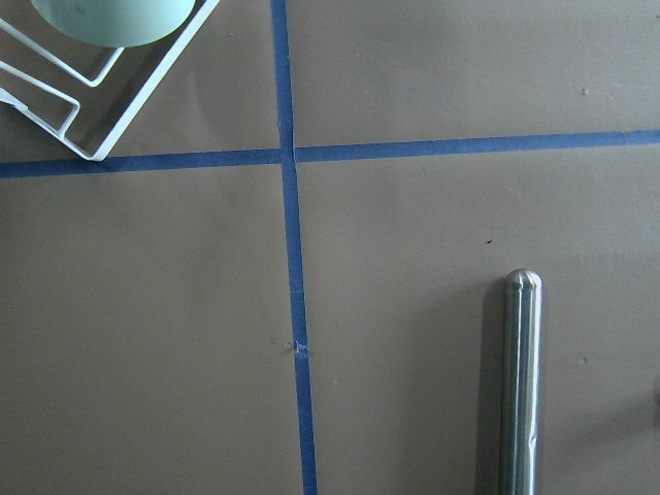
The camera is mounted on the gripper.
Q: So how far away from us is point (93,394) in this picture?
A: approx. 0.33 metres
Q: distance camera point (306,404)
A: approx. 0.34 metres
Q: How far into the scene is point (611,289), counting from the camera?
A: approx. 0.35 metres
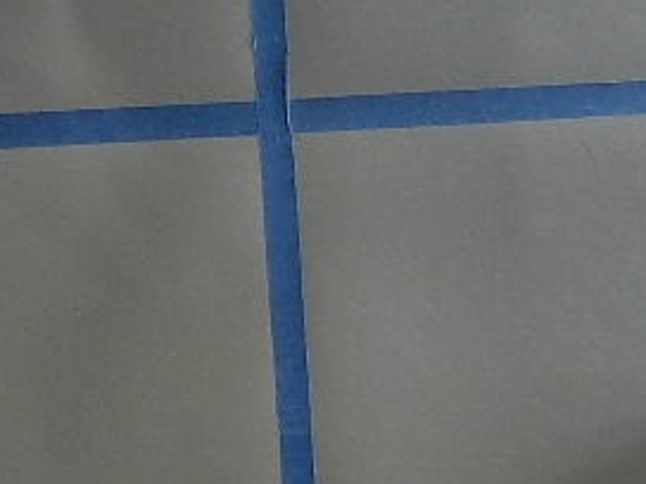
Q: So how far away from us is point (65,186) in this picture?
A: approx. 0.32 metres
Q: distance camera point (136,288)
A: approx. 0.32 metres
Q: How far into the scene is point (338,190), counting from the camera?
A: approx. 0.32 metres
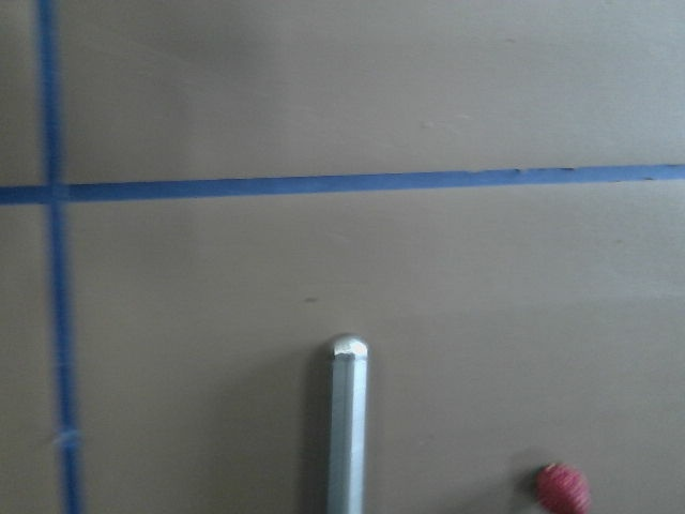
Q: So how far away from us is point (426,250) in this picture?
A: approx. 0.30 metres
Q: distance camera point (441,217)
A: approx. 0.30 metres
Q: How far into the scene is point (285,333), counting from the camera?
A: approx. 0.29 metres
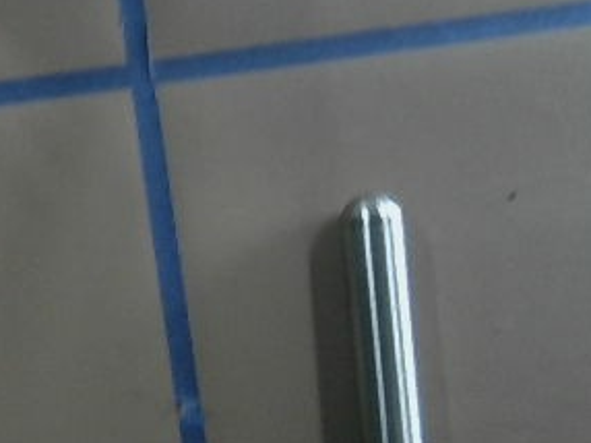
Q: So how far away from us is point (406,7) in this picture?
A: approx. 0.38 metres
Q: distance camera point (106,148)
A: approx. 0.37 metres
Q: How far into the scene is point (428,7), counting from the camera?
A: approx. 0.38 metres
